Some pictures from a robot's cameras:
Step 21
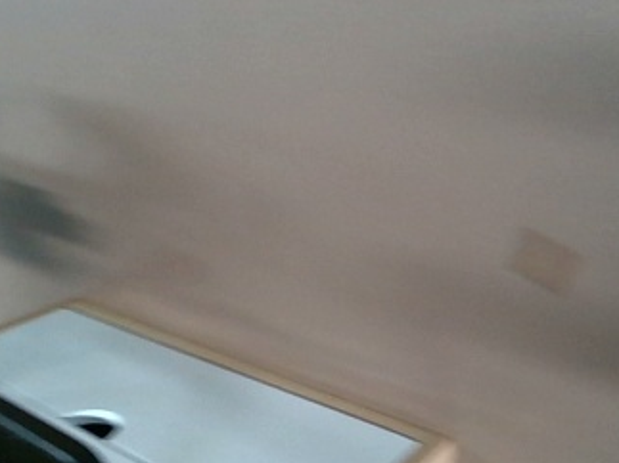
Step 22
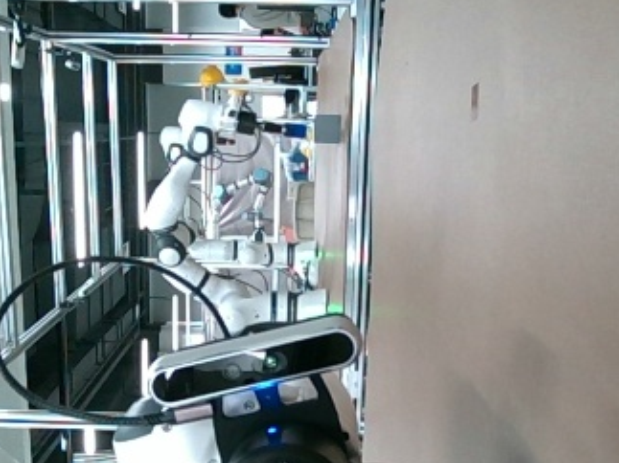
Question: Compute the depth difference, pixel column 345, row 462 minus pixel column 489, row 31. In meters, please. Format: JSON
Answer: {"value_m": -0.202}

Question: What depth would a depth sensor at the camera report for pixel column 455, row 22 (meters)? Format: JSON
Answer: {"value_m": 0.711}

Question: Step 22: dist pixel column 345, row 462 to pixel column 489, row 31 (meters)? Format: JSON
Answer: {"value_m": 0.366}

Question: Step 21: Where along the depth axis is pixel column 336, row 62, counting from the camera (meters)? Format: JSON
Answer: {"value_m": 0.377}

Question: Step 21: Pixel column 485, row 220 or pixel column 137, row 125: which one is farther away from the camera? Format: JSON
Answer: {"value": "pixel column 137, row 125"}

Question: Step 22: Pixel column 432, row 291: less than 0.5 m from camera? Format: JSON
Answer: {"value": false}

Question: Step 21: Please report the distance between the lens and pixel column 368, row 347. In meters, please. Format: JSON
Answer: {"value_m": 0.413}

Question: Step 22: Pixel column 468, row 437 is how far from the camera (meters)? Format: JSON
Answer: {"value_m": 0.611}

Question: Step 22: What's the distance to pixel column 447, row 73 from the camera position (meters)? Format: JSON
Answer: {"value_m": 0.744}

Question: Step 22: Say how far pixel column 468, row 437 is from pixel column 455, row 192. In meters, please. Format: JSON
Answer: {"value_m": 0.222}

